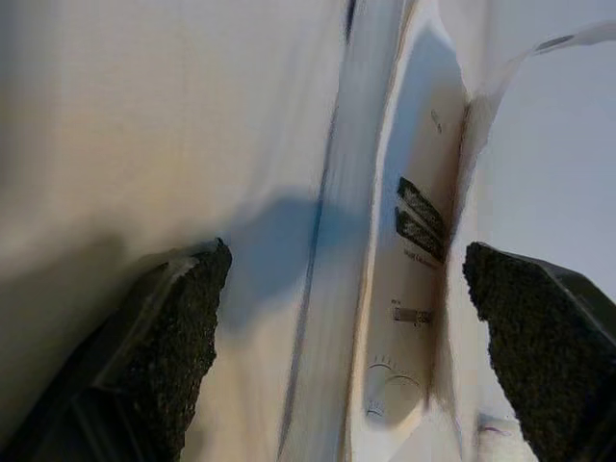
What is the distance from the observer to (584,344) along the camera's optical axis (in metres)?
0.064

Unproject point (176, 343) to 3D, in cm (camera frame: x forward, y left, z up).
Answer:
(7.2, 2.4, -2.1)

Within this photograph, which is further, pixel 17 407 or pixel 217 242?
pixel 217 242

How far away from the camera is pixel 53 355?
0.234ft

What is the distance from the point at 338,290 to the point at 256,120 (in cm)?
6.0

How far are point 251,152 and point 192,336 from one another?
53 millimetres

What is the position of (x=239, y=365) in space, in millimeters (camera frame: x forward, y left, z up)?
(108, 19, -38)

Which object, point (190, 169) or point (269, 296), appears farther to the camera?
point (269, 296)

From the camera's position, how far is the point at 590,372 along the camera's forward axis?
6.3 centimetres

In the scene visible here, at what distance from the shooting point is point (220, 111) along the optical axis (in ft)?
0.320

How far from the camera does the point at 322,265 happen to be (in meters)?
0.135

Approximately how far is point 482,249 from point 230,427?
0.081m

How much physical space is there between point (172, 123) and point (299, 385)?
0.309 ft

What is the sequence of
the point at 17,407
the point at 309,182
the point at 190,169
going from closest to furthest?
the point at 17,407
the point at 190,169
the point at 309,182

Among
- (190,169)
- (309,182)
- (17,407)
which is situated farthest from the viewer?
(309,182)

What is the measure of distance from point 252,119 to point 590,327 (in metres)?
0.089

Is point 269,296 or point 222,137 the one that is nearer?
point 222,137

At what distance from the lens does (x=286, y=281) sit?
127mm

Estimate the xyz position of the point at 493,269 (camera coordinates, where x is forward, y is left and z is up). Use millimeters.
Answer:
(95, -46, -10)

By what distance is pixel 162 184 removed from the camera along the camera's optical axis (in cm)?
8.6

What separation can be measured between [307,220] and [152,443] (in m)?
0.085

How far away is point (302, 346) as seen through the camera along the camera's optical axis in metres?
0.129

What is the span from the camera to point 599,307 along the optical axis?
0.067 metres
